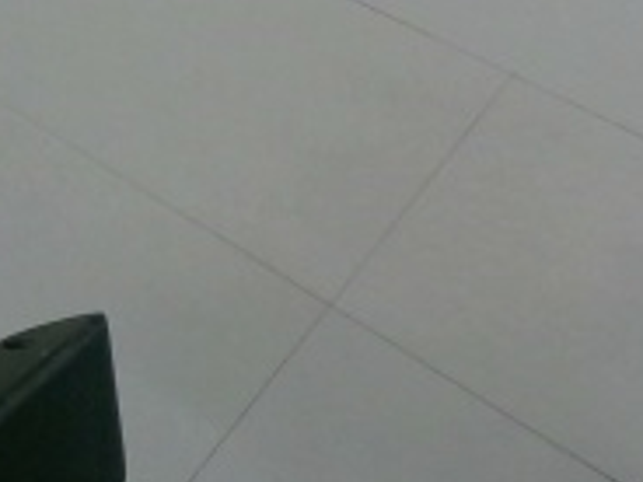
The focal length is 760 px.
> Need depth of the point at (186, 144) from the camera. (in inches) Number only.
9.2
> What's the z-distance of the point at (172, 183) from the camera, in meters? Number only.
0.227
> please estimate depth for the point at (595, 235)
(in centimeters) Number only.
19.9
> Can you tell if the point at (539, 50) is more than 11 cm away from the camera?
Yes.
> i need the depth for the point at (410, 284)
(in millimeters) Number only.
200
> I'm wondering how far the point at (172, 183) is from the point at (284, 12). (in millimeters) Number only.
71
